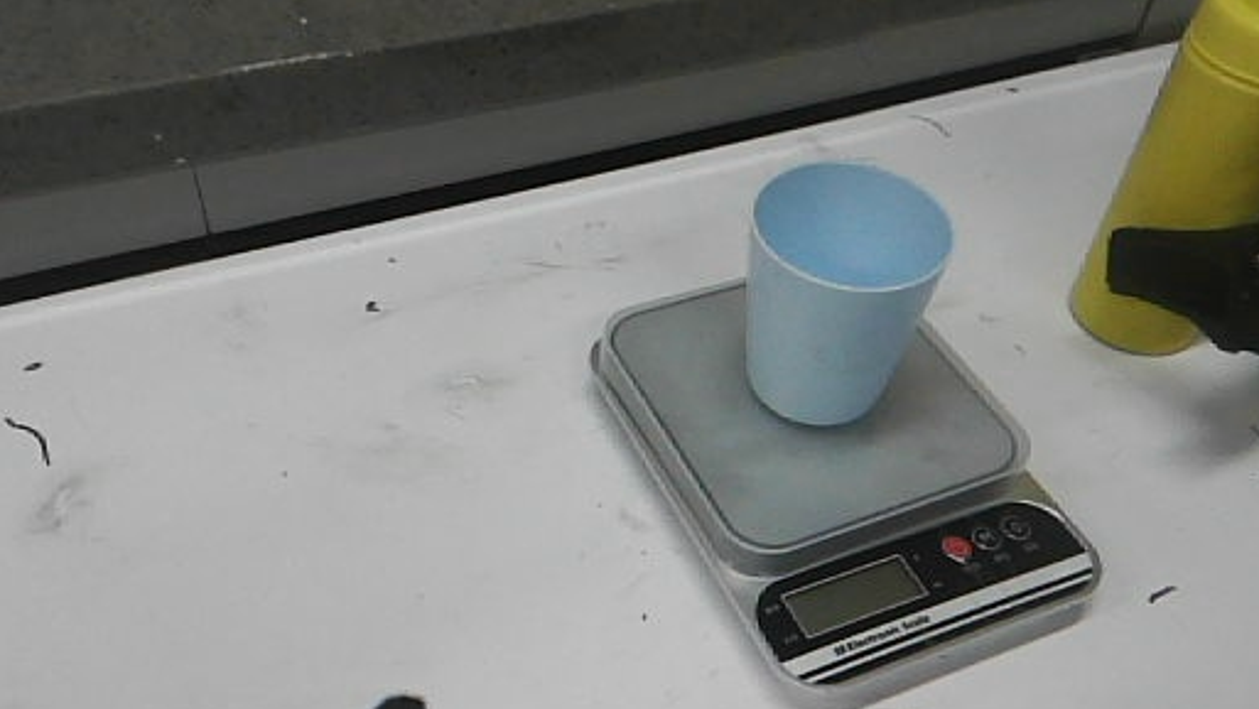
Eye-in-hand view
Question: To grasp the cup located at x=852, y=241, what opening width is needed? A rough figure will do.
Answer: 0.07 m

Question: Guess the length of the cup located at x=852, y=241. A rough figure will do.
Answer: 0.10 m

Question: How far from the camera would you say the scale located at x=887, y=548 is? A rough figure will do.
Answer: 0.47 m

